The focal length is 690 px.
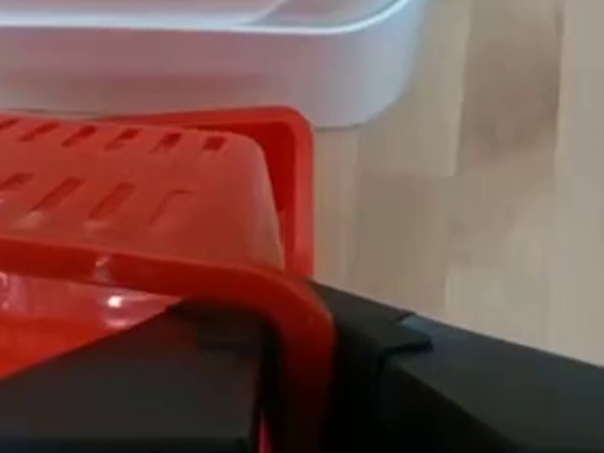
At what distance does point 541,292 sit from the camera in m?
0.37

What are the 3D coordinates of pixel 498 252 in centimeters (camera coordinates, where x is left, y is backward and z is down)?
(-10.1, -38.0, 1.3)

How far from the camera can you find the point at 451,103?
1.333 ft

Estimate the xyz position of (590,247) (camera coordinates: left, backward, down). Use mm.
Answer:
(-144, -373, 10)

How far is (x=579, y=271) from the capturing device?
37.1cm

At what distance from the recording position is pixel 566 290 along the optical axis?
1.211 ft

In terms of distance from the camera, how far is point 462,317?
373 millimetres

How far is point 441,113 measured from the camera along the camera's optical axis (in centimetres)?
40.5

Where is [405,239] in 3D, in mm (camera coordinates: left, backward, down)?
(-54, -389, 6)

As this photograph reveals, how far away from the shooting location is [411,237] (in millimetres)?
389

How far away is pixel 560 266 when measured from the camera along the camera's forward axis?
0.37m

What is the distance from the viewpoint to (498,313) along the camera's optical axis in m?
0.37
